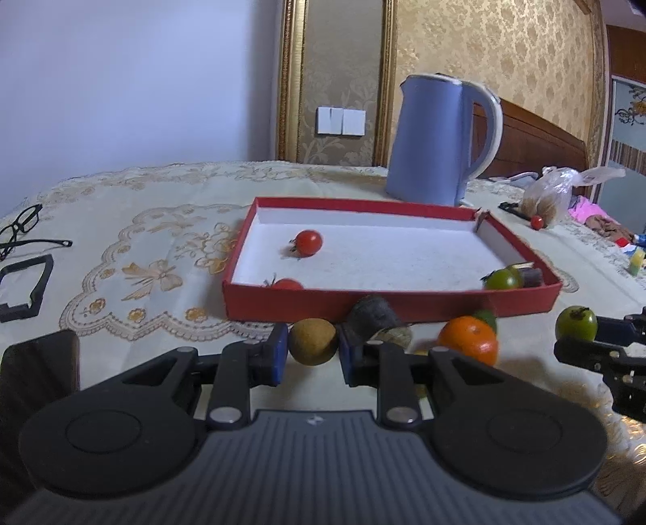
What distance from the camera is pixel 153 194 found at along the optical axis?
1.487ft

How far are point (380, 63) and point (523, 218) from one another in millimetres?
719

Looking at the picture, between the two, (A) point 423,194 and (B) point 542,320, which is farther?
(A) point 423,194

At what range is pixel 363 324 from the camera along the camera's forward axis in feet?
0.602

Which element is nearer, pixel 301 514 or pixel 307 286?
pixel 301 514

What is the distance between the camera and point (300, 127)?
2.908 ft

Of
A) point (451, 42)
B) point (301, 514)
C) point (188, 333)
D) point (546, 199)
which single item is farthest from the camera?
point (451, 42)

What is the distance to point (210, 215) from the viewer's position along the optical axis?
0.383 metres

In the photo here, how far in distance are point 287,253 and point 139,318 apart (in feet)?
0.517

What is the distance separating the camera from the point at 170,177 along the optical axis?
0.544 m

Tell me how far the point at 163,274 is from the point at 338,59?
886 mm

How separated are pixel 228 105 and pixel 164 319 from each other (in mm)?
859

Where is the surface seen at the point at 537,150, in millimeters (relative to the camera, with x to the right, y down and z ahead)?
(1235, -591, 1256)

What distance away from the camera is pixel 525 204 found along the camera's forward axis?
19.38 inches

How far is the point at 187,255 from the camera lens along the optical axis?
0.287 metres

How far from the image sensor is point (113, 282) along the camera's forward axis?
9.34 inches

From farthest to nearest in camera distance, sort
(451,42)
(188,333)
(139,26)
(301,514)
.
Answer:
(451,42), (139,26), (188,333), (301,514)

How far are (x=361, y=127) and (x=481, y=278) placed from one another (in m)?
0.828

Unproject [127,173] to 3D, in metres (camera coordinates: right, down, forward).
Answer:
(-0.443, -0.197, 0.592)

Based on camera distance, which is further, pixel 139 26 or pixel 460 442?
pixel 139 26

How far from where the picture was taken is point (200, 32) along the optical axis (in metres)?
0.703

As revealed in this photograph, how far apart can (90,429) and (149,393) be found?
0.020 metres

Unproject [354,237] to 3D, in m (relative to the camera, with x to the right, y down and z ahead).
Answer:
(0.045, -0.022, 0.342)
